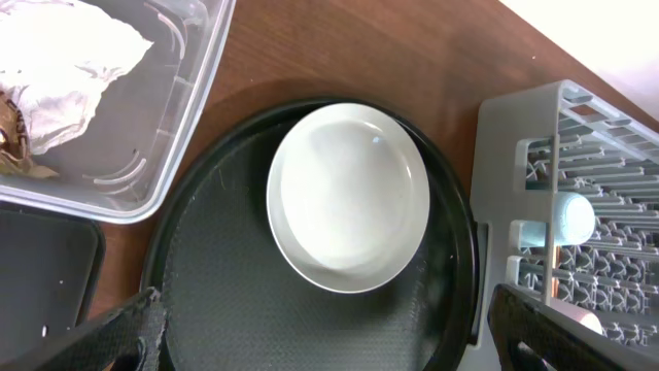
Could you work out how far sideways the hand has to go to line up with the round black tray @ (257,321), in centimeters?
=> Something like 6.6 cm left.
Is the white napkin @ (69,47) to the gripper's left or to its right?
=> Confirmed: left.
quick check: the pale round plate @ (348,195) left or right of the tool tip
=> Hmm, right.
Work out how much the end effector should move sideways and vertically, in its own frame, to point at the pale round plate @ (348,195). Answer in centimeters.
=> You'd move 1.9 cm right and 9.1 cm down.
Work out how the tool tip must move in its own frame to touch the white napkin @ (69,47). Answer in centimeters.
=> It's 17.6 cm left, 5.8 cm up and 17.0 cm forward.
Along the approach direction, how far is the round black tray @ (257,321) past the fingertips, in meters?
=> It's 0.146 m.
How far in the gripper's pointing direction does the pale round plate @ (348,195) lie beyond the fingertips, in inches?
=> 9.5 in or so.
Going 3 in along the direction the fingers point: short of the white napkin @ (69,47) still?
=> yes
